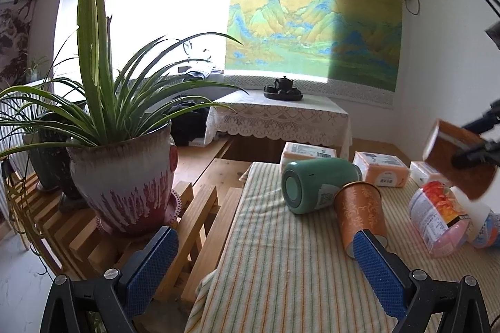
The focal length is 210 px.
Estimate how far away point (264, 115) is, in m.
1.072
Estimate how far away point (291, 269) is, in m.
0.223
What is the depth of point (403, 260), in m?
0.227
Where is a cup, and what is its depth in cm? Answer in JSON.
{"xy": [358, 203], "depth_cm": 24.8}
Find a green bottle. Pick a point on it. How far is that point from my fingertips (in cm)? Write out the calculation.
Where the fingertips would meet: at (265, 220), depth ≈ 13.1 cm
Green bottle: at (312, 183), depth ≈ 28.1 cm
Ahead = object depth − fingertip depth = 28.1 − 13.1 = 15.0 cm
Right of the fingertips ≈ 6.2 cm
Down from the fingertips ≈ -1.0 cm
Distance = √(ahead² + right² + down²) = √(15.0² + 6.2² + (-1.0)²) = 16.3 cm
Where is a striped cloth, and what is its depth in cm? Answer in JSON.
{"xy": [286, 303], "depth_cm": 18.2}
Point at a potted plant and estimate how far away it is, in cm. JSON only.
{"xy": [122, 149], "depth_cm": 18.5}
